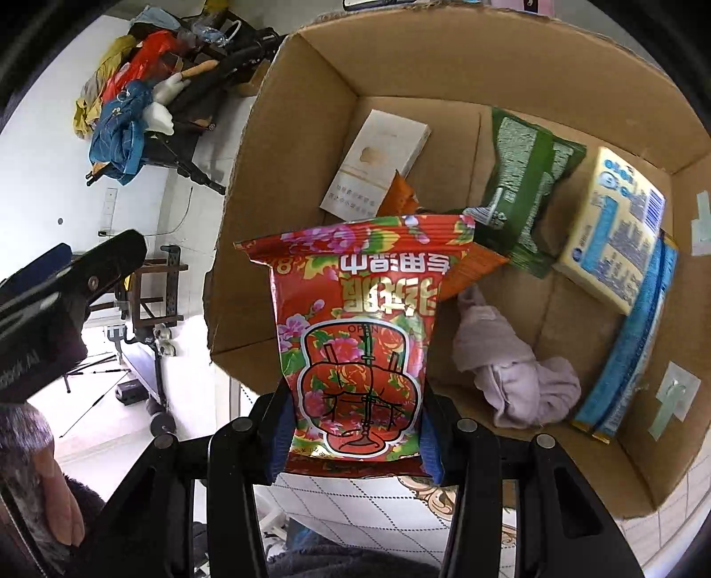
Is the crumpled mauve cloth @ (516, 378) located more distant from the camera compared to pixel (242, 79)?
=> no
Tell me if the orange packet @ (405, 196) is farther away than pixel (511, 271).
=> no
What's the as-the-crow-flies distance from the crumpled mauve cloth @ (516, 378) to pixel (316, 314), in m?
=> approx. 0.130 meters
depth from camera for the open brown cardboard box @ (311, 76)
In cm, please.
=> approx. 16.0 centimeters
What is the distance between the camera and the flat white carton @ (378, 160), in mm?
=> approx. 200 millimeters
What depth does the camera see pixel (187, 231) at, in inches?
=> approx. 61.1 inches
